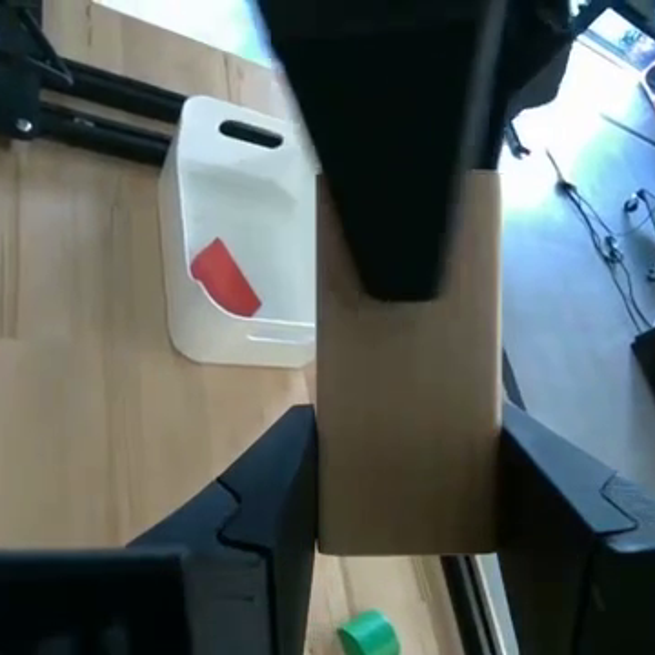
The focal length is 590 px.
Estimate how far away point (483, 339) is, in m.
0.09
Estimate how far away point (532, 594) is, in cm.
7.8
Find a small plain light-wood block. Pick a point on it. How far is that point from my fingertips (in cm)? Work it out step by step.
Where the fingertips would meet: at (398, 429), depth: about 10.9 cm
Small plain light-wood block: at (408, 353), depth: about 9.0 cm
Ahead = object depth - fingertip depth = 9.0 - 10.9 = -1.9 cm
Right of the fingertips: about 0.0 cm
Down from the fingertips: about -1.5 cm
Total distance = sqrt(ahead^2 + right^2 + down^2) = sqrt((-1.9)^2 + 0.0^2 + (-1.5)^2) = 2.4 cm
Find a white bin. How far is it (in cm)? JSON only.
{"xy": [239, 199], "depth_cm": 53.0}
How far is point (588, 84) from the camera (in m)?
4.21
